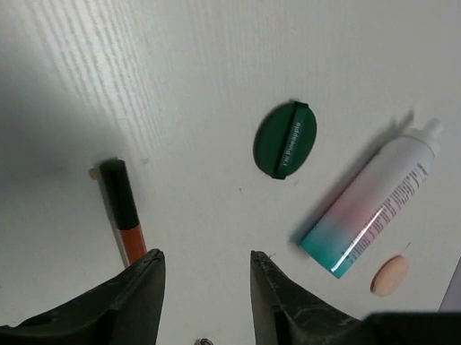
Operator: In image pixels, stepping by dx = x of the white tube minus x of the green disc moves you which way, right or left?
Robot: Right.
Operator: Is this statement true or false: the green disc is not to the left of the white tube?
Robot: False.
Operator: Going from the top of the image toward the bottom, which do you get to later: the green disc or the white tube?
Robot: The white tube.
